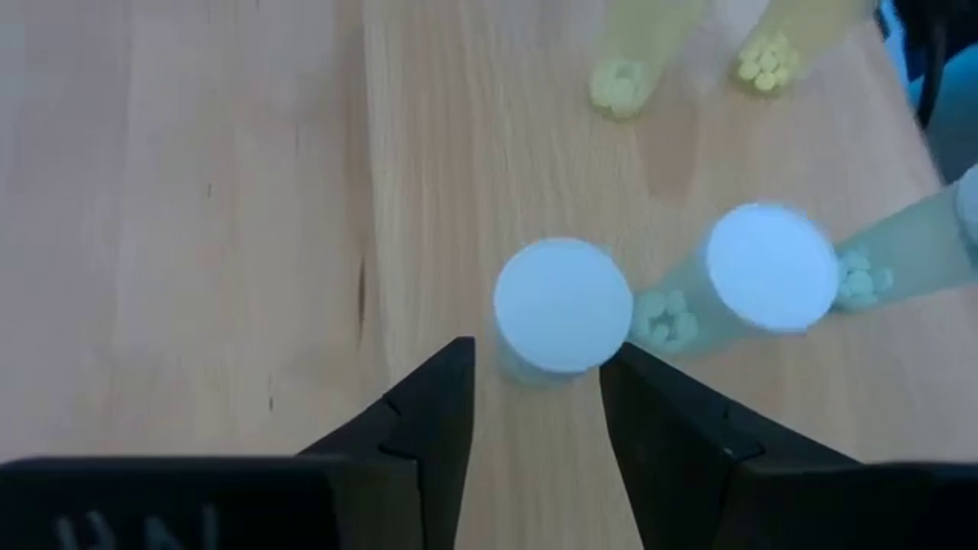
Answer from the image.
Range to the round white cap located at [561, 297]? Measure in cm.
9.4 cm
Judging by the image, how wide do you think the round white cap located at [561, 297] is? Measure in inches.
1.0 in
